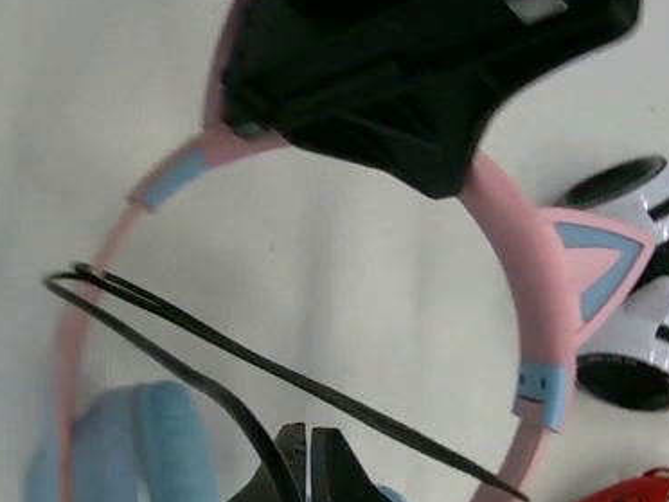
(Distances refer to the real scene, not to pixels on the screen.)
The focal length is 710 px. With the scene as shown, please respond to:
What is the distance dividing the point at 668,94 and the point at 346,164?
0.279 metres

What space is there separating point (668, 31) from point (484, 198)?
380mm

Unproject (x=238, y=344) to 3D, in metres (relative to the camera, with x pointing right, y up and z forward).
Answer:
(-0.049, -0.048, 0.355)

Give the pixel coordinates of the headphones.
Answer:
(115,475)

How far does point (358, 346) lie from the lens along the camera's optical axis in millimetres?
389

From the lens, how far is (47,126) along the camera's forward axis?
1.067 feet

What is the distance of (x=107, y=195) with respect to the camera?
335 millimetres

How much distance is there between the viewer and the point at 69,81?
332mm

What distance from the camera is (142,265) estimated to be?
0.339 m

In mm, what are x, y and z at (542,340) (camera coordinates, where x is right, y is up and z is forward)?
(71, -31, 244)

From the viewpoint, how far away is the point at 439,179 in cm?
23.3

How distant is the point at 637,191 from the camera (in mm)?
390

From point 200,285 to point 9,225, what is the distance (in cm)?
9.2

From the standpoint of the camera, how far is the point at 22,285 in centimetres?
31.2

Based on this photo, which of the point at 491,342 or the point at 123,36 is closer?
the point at 123,36

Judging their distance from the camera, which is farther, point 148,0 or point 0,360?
point 148,0

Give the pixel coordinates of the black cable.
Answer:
(254, 360)

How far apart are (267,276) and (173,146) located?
8.0 cm

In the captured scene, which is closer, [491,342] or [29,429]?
[29,429]
